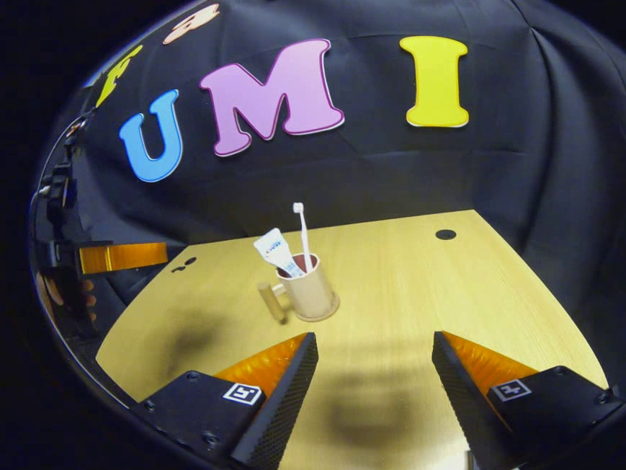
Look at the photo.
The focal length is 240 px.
Estimate depth: the spot at <336, 63>.
1) 0.41 m
2) 0.83 m
3) 0.58 m
4) 1.18 m
Answer:
1
Compare the depth of the spot at <529, 303> and the spot at <212, 300>; which is closer to the camera?
1) the spot at <212, 300>
2) the spot at <529, 303>
Answer:
2
What's the z-distance of the spot at <381, 102> from the camera?
1) 0.46 m
2) 0.21 m
3) 0.98 m
4) 2.10 m
Answer:
1
Less than 0.1 m between the lens and the spot at <512, 306>?
1) Yes
2) No
Answer:
2
Is the spot at <503, 187> or the spot at <518, 373> the nearer one?
1) the spot at <518, 373>
2) the spot at <503, 187>
Answer:
1
Based on this photo, what's the distance between the spot at <212, 300> and the spot at <381, 102>?
1) 0.66 m
2) 1.09 m
Answer:
1
